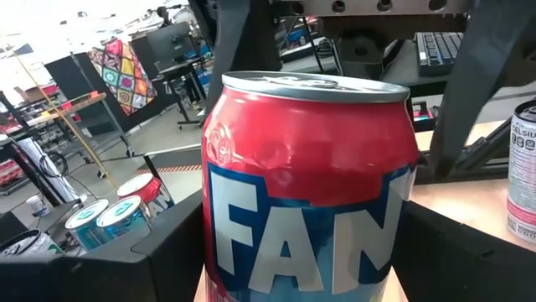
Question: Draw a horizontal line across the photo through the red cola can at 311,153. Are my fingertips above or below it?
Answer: The fingertips appear below the red cola can at 311,153 in the photo.

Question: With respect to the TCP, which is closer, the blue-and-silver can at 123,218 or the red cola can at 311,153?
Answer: Closer one's the red cola can.

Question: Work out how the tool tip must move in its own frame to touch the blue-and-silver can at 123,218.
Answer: Shift 17.3 cm left, 11.4 cm down and 15.9 cm forward.

